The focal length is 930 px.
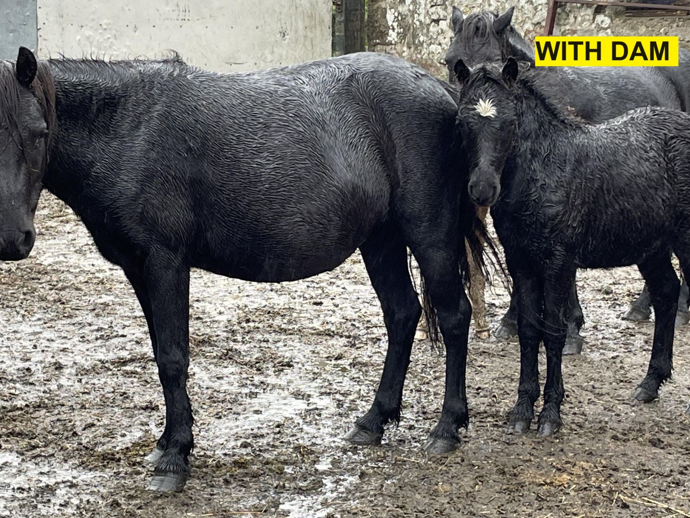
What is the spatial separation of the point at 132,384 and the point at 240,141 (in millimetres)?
2053

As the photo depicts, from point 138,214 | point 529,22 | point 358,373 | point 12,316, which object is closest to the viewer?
point 138,214

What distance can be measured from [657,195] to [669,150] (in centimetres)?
27

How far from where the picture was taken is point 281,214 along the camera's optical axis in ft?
13.6

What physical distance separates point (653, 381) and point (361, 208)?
2.09m

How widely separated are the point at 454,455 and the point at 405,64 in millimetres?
1946

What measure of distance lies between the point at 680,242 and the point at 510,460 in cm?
152

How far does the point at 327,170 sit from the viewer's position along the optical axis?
4.23 metres

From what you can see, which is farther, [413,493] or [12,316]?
[12,316]

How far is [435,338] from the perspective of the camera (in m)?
5.10

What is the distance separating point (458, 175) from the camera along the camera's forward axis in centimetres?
455

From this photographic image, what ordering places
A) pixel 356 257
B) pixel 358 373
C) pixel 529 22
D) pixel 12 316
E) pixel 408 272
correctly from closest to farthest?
pixel 408 272, pixel 358 373, pixel 12 316, pixel 356 257, pixel 529 22

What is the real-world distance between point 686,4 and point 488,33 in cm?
610

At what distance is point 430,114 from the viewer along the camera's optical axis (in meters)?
4.48

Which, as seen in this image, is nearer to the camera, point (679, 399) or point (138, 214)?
point (138, 214)

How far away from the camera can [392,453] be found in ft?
14.9

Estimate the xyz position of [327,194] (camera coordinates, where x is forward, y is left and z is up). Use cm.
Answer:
(421, 8, 29)

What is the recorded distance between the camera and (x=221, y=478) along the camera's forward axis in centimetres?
424

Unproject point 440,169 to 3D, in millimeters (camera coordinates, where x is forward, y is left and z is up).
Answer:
(4476, -461, 434)

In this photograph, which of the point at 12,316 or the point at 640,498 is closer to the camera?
the point at 640,498

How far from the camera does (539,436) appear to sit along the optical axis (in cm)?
469

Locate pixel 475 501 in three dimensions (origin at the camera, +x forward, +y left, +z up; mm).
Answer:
(3964, -557, -1036)

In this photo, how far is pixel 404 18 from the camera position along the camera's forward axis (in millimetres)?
13358
